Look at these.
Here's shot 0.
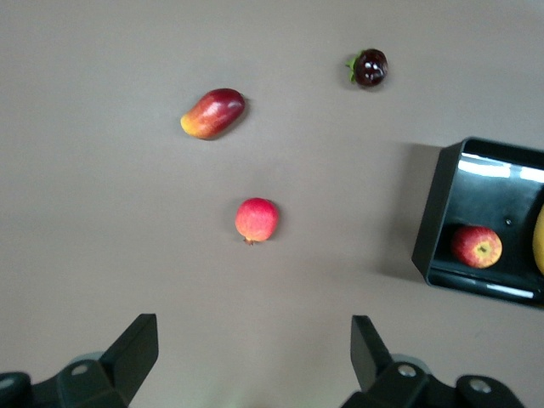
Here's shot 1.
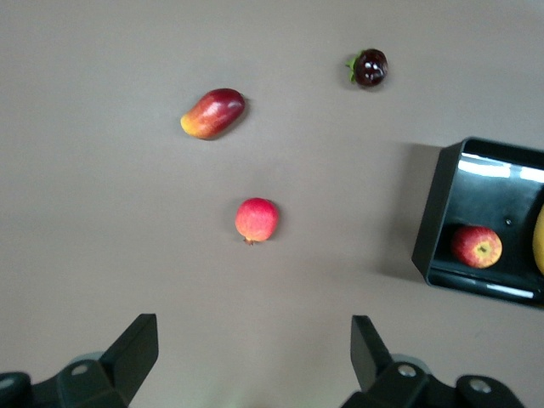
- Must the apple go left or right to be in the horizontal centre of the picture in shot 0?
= left
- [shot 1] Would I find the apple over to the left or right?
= right
